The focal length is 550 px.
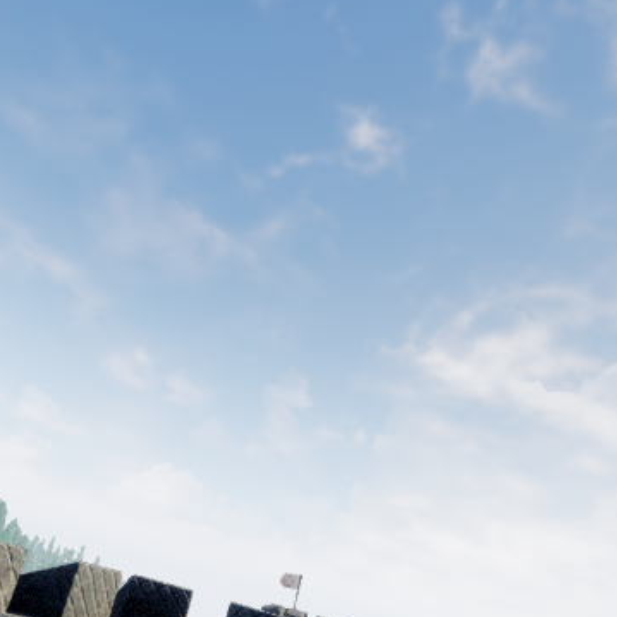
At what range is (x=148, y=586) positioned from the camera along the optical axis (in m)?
10.1

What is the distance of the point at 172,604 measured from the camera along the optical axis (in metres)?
10.2

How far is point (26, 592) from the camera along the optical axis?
802 cm

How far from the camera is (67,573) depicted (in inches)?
316

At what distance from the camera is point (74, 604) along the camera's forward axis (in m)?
7.96

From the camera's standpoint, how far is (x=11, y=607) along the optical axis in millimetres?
7929
